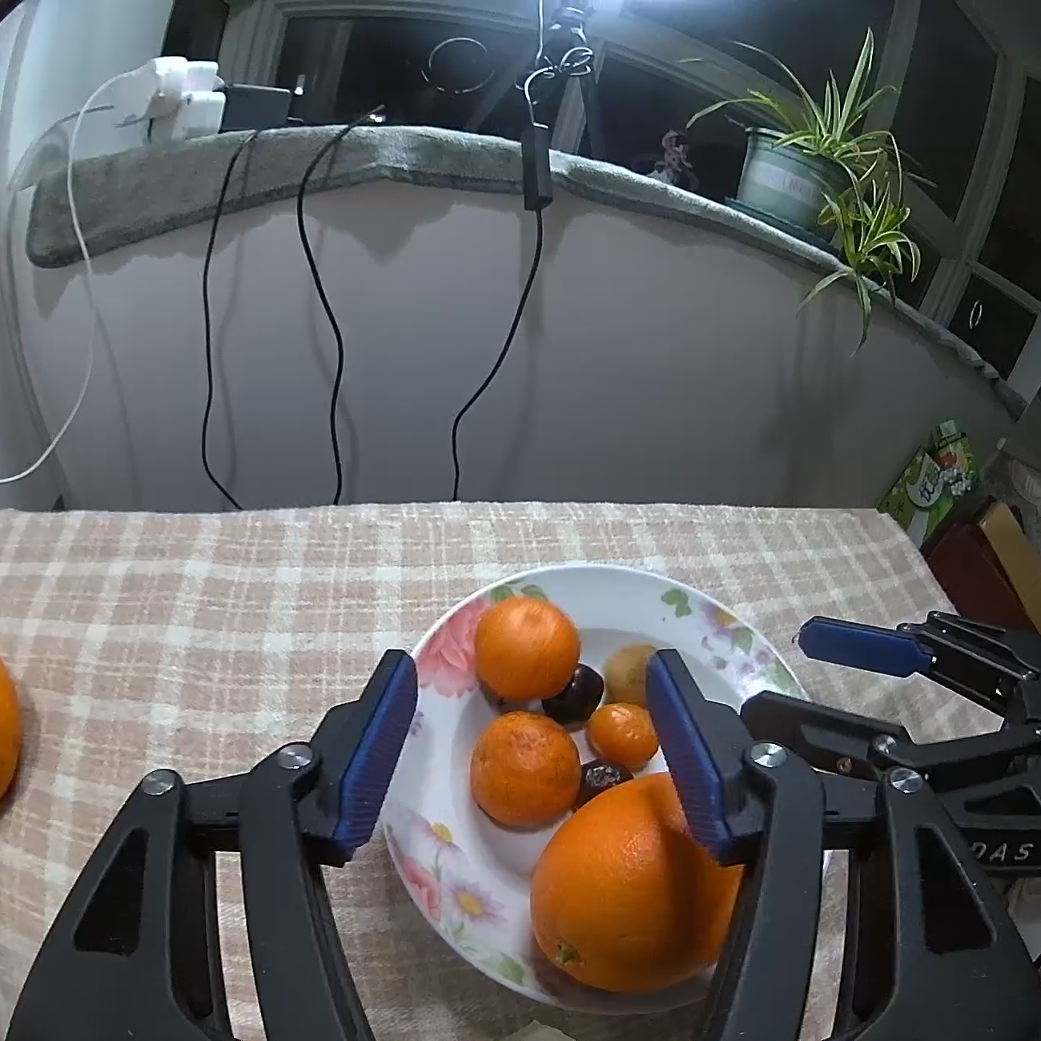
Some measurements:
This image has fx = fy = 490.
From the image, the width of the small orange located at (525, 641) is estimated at 3.6 centimetres.
